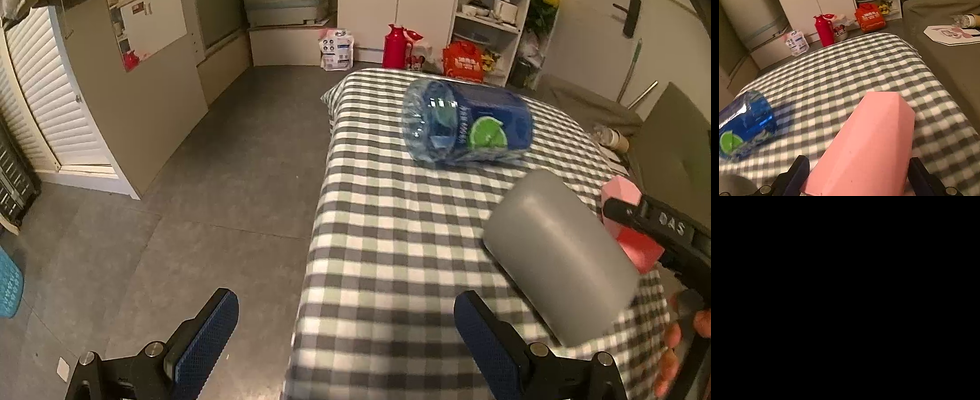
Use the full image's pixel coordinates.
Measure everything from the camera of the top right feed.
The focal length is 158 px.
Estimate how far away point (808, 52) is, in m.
1.453
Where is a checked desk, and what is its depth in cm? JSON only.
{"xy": [884, 77], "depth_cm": 20.8}
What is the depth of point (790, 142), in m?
0.182
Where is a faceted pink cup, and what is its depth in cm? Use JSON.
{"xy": [867, 162], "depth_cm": 8.7}
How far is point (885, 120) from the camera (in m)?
0.107
